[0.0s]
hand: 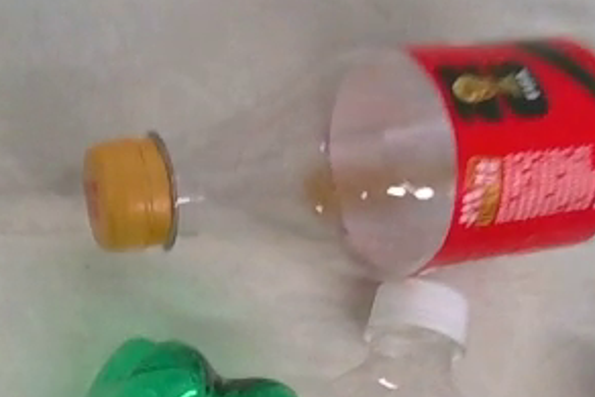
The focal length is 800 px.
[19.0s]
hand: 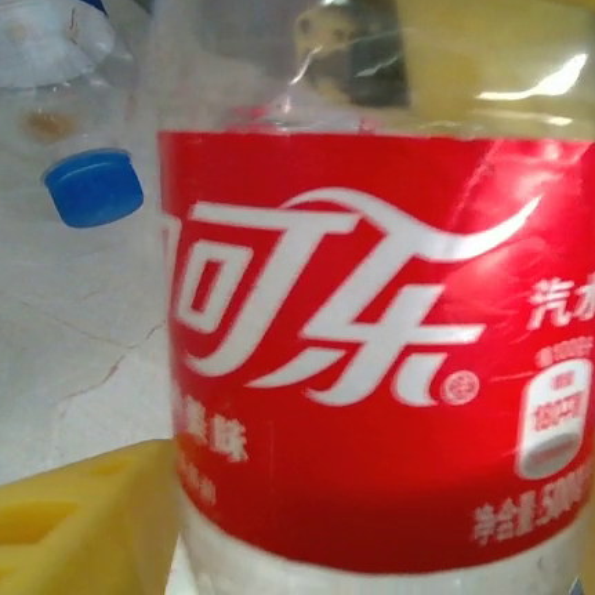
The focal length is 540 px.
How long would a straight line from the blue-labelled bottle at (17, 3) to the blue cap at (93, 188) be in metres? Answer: Just about 0.065 meters.
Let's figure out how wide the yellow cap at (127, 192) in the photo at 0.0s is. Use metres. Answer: Roughly 0.022 meters.
